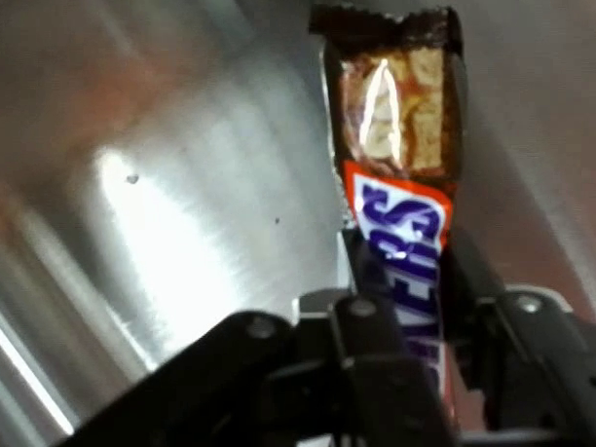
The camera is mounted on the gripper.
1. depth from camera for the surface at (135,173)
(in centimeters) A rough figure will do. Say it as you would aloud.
nineteen centimetres
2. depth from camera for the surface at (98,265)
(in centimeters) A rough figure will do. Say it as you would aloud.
twenty centimetres
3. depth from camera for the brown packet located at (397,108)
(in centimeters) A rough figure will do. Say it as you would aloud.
fifteen centimetres
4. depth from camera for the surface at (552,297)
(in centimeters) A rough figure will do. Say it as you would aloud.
thirteen centimetres
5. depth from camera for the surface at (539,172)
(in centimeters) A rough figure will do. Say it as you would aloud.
nineteen centimetres
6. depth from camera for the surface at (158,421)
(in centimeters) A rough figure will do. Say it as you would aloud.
ten centimetres
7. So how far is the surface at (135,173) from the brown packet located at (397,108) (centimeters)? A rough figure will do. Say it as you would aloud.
eight centimetres
